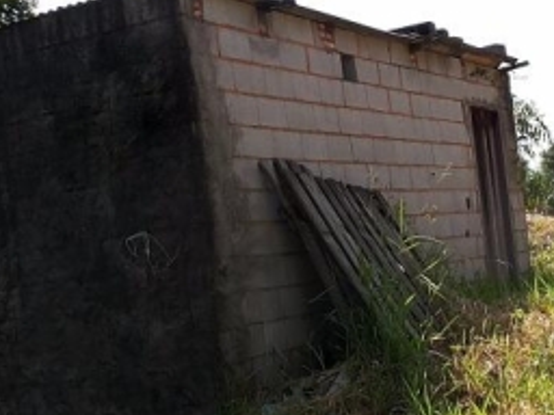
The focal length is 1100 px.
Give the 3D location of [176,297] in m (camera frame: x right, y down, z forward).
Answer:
(-0.66, 0.60, 7.38)

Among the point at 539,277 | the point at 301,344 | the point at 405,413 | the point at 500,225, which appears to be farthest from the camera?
the point at 500,225

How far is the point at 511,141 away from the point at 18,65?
613cm

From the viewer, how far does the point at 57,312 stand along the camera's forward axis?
7.89 metres

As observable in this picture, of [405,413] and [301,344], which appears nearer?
[405,413]

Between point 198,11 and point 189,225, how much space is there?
4.81ft

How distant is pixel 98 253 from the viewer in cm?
774

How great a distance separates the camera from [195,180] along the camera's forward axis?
24.2ft

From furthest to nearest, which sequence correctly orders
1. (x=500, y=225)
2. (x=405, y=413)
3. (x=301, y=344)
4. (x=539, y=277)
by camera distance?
(x=500, y=225)
(x=539, y=277)
(x=301, y=344)
(x=405, y=413)

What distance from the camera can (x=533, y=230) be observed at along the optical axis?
1776 cm

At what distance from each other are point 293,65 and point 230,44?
31.5 inches

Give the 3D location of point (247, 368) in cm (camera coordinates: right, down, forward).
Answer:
(-19, 107, 731)

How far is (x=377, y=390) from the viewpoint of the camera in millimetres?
6980

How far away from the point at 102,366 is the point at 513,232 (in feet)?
18.8

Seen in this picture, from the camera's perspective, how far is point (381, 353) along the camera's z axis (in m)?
7.25

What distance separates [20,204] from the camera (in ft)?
26.6

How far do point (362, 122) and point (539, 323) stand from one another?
8.51 feet

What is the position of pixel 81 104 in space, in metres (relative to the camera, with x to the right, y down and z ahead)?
(-1.36, -0.71, 7.85)

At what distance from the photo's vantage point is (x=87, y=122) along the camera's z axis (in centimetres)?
782

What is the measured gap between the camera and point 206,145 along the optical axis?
7414 millimetres

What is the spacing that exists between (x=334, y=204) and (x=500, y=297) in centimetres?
173

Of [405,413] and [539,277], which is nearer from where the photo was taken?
[405,413]
